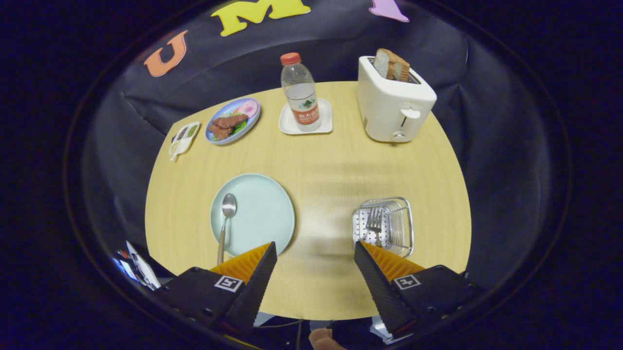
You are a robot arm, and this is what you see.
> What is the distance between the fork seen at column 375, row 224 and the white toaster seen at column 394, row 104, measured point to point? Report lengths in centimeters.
around 25.9 cm
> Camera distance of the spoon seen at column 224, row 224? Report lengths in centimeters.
around 29.0 cm
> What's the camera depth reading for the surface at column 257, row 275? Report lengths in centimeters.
around 8.2 cm
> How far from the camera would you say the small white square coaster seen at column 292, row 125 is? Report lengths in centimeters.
around 39.7 cm
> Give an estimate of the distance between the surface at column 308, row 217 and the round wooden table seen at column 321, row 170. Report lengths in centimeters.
around 11.8 cm
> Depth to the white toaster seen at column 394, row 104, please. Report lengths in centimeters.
around 22.1 cm
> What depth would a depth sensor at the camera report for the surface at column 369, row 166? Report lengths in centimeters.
around 33.3 cm
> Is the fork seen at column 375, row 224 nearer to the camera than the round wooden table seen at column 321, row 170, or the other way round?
the fork
